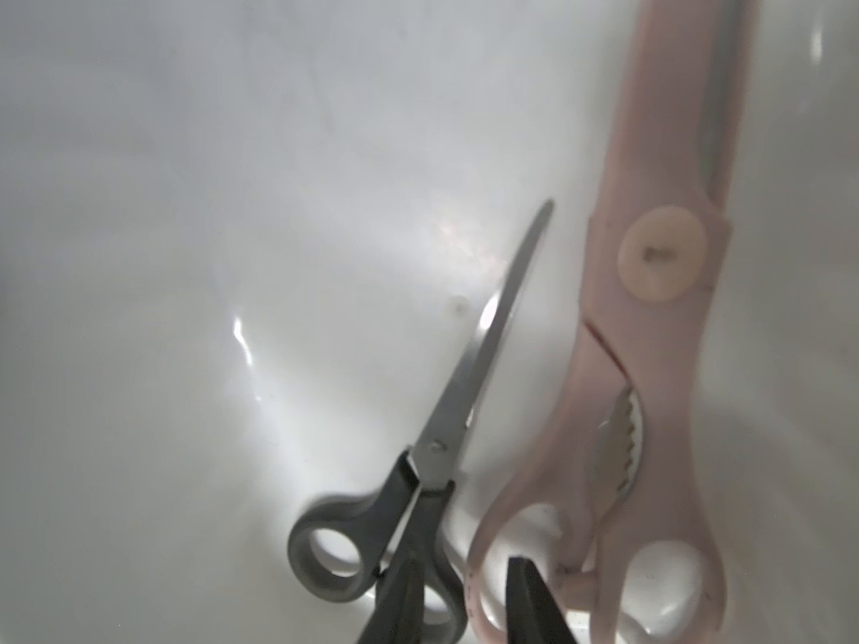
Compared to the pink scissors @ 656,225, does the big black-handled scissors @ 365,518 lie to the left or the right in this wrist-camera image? left
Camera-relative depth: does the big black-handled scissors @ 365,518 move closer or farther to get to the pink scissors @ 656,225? closer
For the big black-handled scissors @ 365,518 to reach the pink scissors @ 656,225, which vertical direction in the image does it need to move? up
